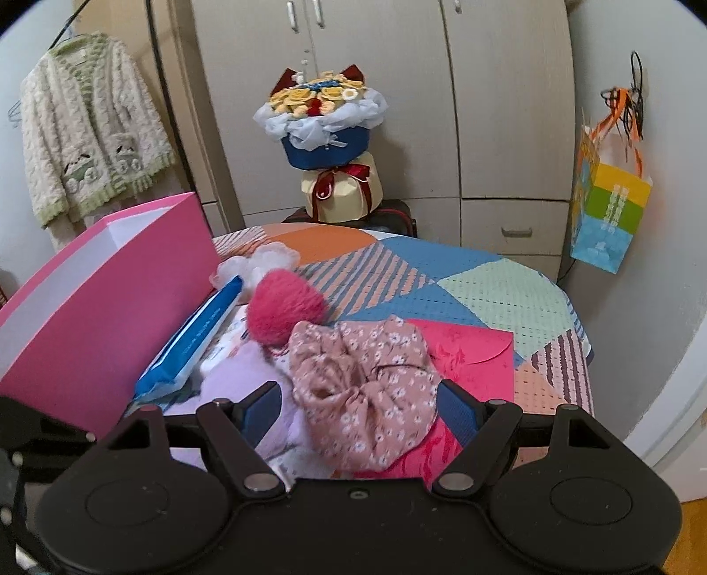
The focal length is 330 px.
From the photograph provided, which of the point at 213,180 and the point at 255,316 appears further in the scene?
the point at 213,180

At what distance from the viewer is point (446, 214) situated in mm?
931

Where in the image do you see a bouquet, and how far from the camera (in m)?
(322, 128), 0.579 m

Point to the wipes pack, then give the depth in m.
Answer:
[194, 335], 0.233 m

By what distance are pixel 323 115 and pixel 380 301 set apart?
1.561 feet

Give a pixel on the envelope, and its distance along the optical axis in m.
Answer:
[468, 354], 0.233 m

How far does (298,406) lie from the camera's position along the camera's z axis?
19.3 centimetres

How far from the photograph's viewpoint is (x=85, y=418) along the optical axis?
0.19m

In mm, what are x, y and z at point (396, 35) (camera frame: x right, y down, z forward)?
(101, -713, 619)

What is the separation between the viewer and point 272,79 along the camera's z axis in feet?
2.44

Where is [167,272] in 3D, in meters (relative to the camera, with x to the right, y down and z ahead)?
(-0.187, -0.040, 0.286)

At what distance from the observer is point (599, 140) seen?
1.358ft

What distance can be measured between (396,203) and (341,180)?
0.678 ft

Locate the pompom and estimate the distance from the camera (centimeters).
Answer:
[283, 309], 24.9 centimeters

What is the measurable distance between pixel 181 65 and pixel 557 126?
1.24 metres

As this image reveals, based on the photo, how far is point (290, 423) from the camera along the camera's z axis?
0.617 feet

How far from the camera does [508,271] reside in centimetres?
33.0

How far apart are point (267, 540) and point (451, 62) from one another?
94.3 cm

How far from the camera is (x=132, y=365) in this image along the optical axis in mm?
244

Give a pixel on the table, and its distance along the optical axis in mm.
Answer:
(486,283), 314 mm

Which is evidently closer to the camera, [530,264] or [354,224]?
[354,224]

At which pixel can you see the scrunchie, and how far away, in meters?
(366, 385), 0.187 meters

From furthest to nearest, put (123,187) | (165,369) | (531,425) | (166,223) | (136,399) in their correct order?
(123,187) → (166,223) → (136,399) → (165,369) → (531,425)
